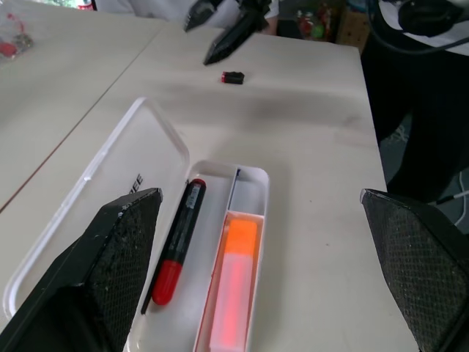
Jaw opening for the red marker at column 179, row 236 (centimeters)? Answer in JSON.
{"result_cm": 2.0}
